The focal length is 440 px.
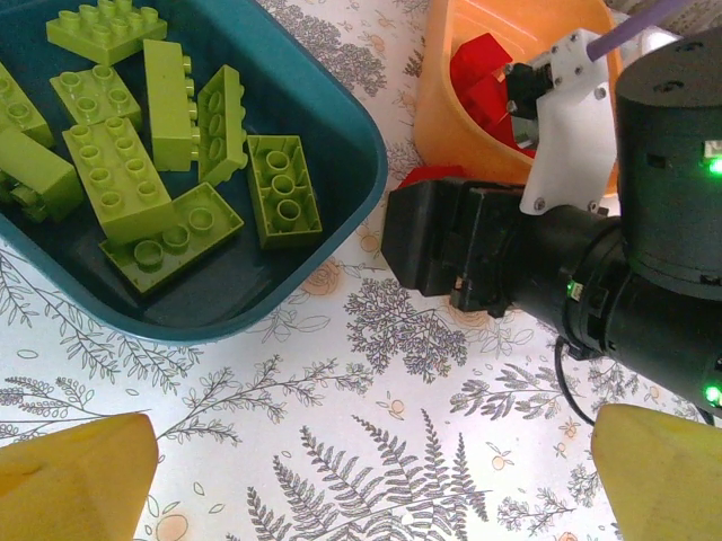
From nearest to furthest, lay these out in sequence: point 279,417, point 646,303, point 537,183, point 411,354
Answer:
point 646,303, point 537,183, point 279,417, point 411,354

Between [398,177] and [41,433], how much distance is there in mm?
248

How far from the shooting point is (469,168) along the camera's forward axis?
0.972ft

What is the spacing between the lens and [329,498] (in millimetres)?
222

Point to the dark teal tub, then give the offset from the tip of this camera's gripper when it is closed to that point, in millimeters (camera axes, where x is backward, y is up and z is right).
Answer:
(327,147), offset (-165, 107, -24)

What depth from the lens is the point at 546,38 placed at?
42.9 centimetres

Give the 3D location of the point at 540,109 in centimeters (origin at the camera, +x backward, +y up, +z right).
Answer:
(-19.9, 7.4, 8.0)

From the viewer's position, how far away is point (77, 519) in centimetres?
7.1

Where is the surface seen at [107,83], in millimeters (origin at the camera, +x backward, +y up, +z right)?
(-229, 99, -136)

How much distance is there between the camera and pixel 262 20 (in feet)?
0.76

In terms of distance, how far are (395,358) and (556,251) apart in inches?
4.56

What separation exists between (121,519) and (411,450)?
0.615 feet

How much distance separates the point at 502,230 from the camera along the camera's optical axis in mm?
208

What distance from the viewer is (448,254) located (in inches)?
8.52

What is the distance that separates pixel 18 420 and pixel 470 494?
8.98 inches

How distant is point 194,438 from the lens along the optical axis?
209mm

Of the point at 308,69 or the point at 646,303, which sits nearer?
the point at 646,303

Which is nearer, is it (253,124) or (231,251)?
(231,251)
